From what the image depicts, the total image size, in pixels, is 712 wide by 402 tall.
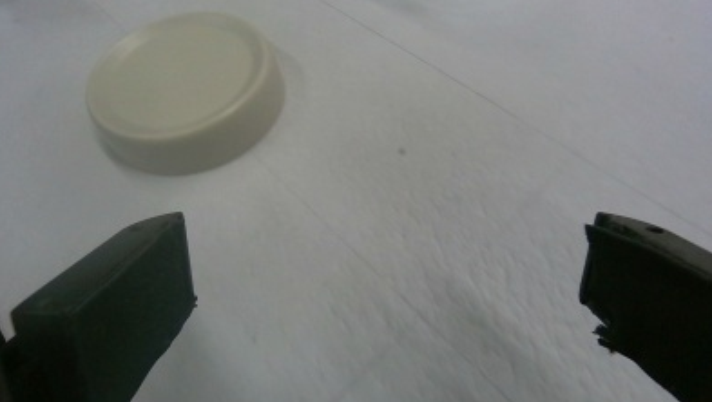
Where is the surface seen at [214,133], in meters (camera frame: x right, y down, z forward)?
(-0.056, -0.027, 0.155)

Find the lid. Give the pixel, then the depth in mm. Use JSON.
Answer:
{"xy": [187, 89], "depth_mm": 165}

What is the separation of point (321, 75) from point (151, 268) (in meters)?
0.144

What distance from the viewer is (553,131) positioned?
16.8 cm

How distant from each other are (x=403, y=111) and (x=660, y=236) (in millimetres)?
119

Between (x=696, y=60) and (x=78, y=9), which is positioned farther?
(x=78, y=9)

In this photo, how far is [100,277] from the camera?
0.061 meters

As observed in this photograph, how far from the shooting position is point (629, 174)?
15.5 cm

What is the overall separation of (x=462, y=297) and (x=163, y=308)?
0.314 ft

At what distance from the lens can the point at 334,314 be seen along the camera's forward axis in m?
0.134

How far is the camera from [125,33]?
0.217m

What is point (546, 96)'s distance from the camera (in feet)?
0.583

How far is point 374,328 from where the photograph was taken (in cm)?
13.1

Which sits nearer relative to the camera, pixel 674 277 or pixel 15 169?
pixel 674 277

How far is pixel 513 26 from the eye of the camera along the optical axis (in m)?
0.203

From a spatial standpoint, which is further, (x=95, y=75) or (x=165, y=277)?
(x=95, y=75)

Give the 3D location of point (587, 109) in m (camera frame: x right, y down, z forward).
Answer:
(0.101, -0.040, 0.173)

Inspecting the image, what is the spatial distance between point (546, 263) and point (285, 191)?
0.101m
